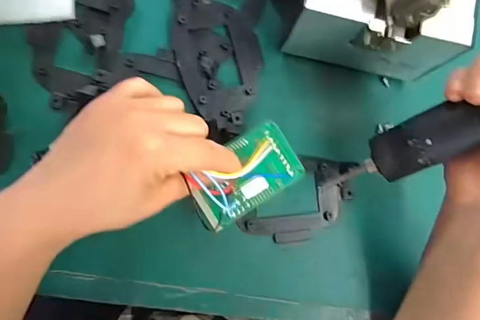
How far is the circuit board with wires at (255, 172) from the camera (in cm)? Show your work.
Opposite edges: (195, 207), (290, 145)
Actual size ≈ 8.1 cm
Size in pixels = √((290 − 195)² + (207 − 145)²) = 113 px
Focal length ≈ 380 px
Depth = focal length × actual size ÷ size in pixels = 380 × 8.1 ÷ 113 = 27.2 cm
